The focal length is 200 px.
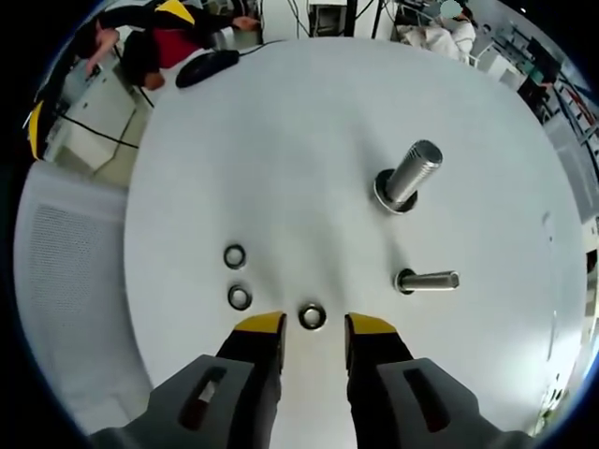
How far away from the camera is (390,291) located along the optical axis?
0.129 metres

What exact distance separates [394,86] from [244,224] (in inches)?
9.85

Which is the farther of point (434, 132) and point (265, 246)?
point (434, 132)

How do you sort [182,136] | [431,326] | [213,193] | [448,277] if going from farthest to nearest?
[182,136] → [213,193] → [431,326] → [448,277]

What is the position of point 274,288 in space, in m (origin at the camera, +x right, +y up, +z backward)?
(-0.021, -0.041, -0.131)

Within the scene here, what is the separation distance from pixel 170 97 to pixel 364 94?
0.282 meters

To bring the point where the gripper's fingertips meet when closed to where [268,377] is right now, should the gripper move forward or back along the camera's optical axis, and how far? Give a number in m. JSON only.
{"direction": "back", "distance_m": 0.067}

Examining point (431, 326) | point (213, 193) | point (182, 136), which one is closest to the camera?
point (431, 326)

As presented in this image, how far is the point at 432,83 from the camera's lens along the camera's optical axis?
20.4 centimetres

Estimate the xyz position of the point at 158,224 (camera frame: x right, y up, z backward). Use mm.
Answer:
(-136, 3, -147)

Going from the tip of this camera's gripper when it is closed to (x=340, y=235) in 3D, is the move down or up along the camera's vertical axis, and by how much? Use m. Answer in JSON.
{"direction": "up", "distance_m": 0.057}

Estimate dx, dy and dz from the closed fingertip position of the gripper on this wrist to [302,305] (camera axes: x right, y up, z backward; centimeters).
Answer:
(-0.6, 1.0, -0.2)

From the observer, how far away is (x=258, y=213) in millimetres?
147

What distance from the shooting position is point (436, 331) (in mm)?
117

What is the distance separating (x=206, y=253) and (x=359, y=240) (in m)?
0.116

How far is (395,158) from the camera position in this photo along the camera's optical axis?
6.25 inches

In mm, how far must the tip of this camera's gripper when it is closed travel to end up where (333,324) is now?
15

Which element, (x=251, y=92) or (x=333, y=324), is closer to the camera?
(x=333, y=324)

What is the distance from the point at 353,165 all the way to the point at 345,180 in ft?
0.055

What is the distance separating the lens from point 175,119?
186 millimetres

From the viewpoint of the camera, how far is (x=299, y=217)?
0.476 feet

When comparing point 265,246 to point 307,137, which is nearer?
point 265,246

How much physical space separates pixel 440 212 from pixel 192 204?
0.214 meters

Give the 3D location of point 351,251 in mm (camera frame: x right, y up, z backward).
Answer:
(32, -16, -137)

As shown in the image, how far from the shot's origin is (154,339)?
0.119m

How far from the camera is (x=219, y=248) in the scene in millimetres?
140

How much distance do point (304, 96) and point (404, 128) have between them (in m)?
0.112
